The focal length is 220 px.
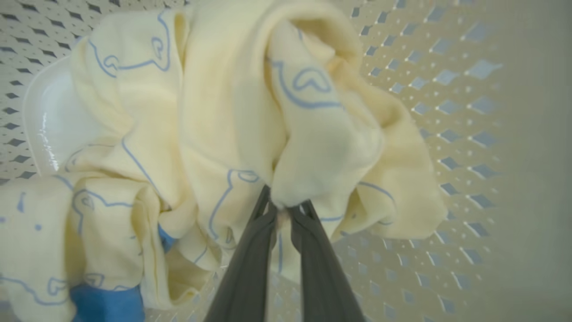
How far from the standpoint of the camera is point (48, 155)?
159 mm

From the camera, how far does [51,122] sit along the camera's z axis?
160mm

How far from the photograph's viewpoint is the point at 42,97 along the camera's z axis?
15.1cm
